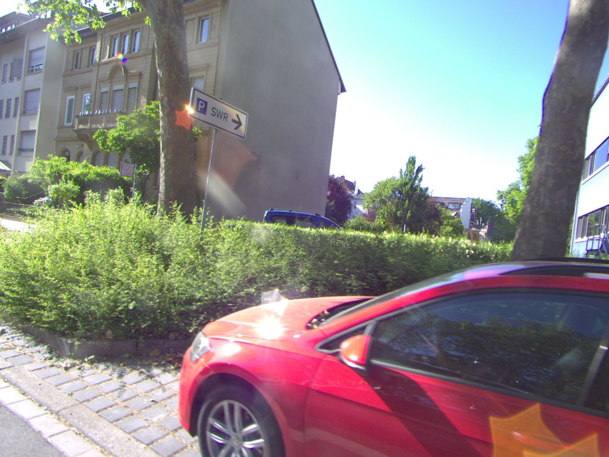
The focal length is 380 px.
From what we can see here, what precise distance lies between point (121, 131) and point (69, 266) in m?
14.2

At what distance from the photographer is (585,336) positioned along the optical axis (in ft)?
7.91

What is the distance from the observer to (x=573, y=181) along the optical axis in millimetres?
4004

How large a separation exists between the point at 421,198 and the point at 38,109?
34306 millimetres

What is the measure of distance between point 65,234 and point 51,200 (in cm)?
1925

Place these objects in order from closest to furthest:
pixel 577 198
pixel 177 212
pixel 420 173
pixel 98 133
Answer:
1. pixel 577 198
2. pixel 177 212
3. pixel 98 133
4. pixel 420 173

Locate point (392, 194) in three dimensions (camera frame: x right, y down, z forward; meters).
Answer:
(9.72, -3.62, 41.45)

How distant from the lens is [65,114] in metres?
25.8

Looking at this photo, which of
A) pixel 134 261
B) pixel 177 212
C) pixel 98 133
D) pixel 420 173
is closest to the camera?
pixel 134 261

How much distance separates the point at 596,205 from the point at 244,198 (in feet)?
68.3

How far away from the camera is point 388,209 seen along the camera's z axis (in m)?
42.0

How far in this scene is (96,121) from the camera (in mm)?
21254

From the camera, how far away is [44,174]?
2170 centimetres

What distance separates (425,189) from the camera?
39948mm

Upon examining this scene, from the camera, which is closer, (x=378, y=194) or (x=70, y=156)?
(x=70, y=156)

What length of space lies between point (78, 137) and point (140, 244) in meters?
20.9

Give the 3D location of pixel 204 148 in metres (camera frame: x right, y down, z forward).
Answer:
(-4.96, -3.79, 18.66)

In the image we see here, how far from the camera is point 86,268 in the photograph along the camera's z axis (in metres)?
4.63

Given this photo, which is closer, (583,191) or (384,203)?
(583,191)

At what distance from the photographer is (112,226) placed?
6026mm

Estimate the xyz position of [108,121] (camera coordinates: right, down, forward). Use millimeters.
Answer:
(-10686, -5607, 20659)

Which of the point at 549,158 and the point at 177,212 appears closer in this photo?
the point at 549,158

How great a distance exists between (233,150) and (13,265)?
51.5ft
